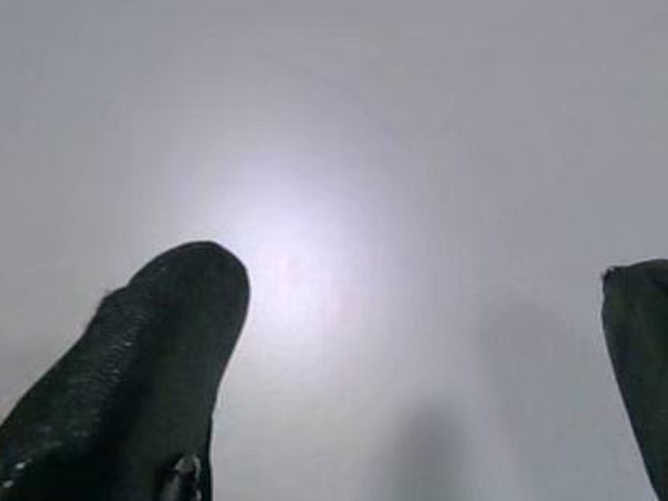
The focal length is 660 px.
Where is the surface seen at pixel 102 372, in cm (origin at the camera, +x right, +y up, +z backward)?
(-2.3, -1.2, -6.6)

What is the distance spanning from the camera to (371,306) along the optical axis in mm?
198

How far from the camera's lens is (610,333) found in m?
0.10

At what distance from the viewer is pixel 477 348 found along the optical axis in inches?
7.13

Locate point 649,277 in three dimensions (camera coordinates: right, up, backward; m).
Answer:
(0.043, -0.004, -0.087)

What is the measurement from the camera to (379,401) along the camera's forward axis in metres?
0.18

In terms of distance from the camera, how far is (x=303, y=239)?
8.66 inches

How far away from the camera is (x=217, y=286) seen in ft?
0.30

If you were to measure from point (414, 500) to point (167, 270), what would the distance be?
0.332ft

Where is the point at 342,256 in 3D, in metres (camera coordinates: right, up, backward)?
(0.003, -0.002, -0.213)

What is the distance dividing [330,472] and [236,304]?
0.09 metres

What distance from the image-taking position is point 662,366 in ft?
0.27

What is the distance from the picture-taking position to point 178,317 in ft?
0.26

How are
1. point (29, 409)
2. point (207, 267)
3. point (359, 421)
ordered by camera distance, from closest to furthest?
point (29, 409) → point (207, 267) → point (359, 421)

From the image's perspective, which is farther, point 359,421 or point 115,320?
point 359,421

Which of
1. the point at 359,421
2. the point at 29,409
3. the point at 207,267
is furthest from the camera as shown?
the point at 359,421

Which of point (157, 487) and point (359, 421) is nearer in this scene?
point (157, 487)

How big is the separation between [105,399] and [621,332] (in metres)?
0.07

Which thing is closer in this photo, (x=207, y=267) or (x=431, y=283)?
(x=207, y=267)

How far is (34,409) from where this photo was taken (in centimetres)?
6.2

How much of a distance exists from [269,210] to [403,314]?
6.6 centimetres

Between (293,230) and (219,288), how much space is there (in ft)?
0.44
